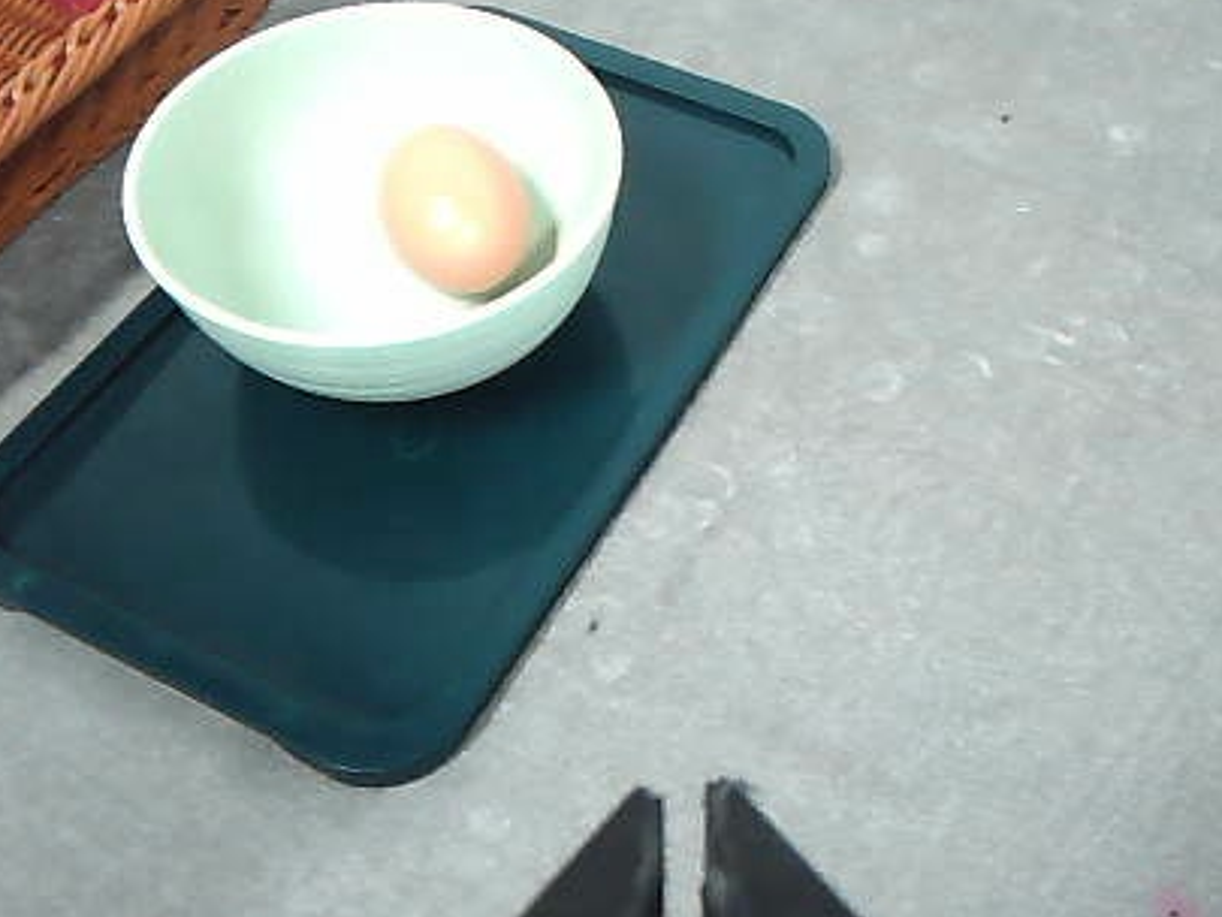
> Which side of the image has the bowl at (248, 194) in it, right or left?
Left.
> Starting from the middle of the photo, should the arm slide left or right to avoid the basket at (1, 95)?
Right.
